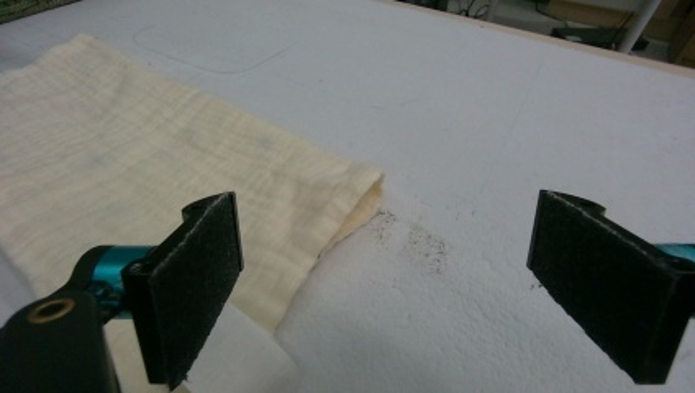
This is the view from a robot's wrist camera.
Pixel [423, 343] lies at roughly 143 mm from the camera.
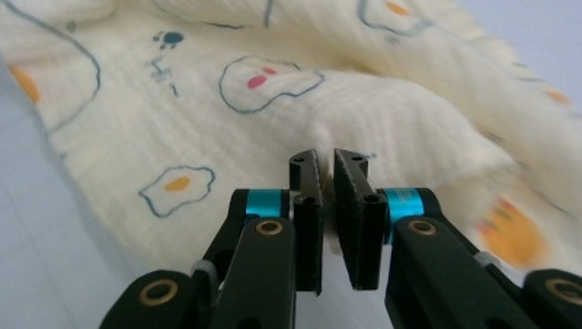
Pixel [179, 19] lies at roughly 158 mm from the camera.
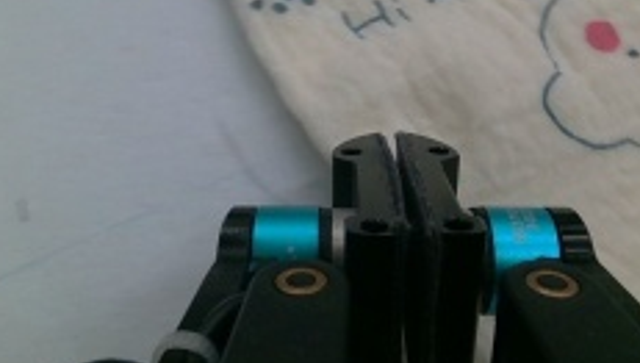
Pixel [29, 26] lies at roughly 144 mm from the camera.
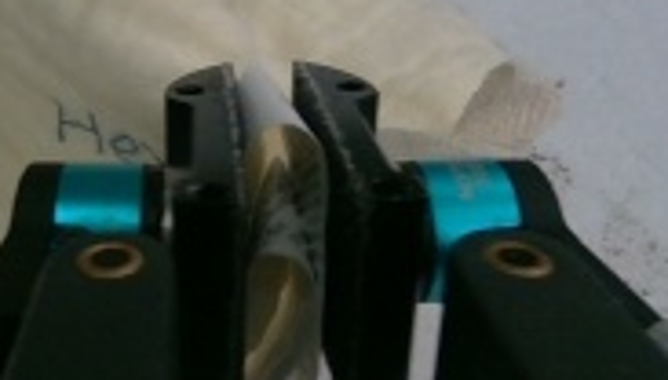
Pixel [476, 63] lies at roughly 189 mm from the camera.
